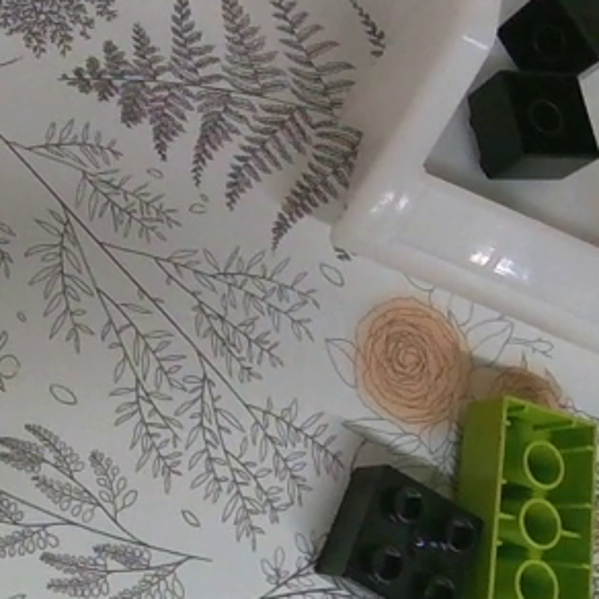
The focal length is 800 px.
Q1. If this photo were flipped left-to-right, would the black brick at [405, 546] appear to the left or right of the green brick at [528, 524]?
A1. right

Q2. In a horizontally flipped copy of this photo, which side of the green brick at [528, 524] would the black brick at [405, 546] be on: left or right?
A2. right

